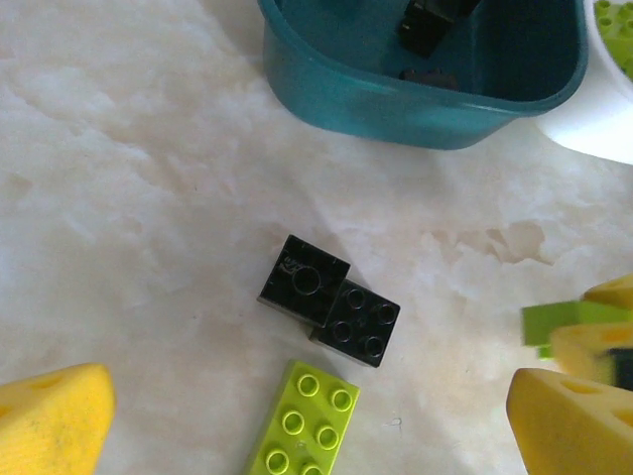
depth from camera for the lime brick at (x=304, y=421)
That's 7 inches.
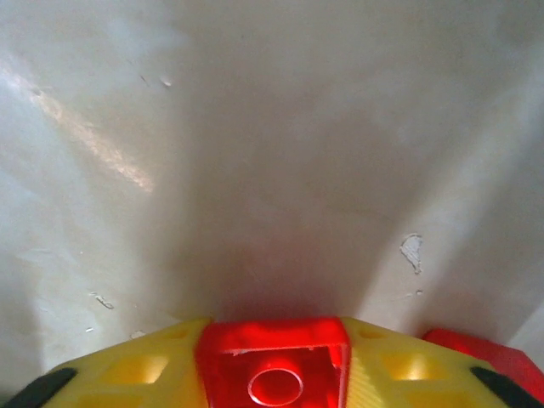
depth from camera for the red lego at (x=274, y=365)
That's 3 inches.
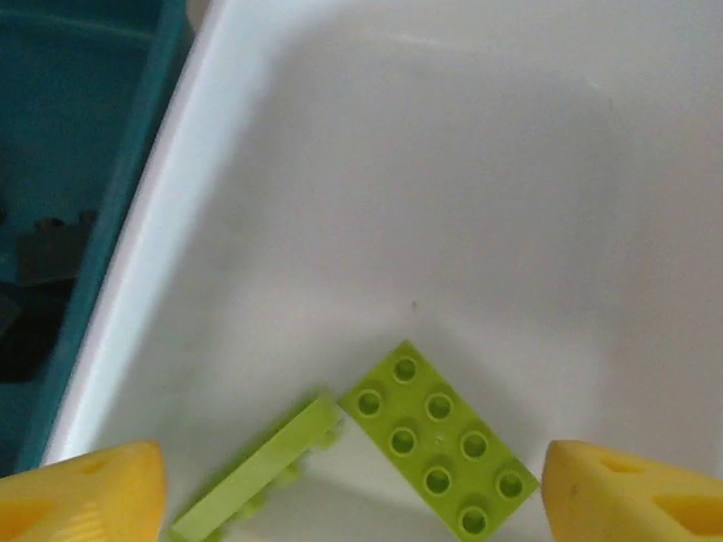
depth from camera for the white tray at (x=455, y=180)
That's 8 inches.
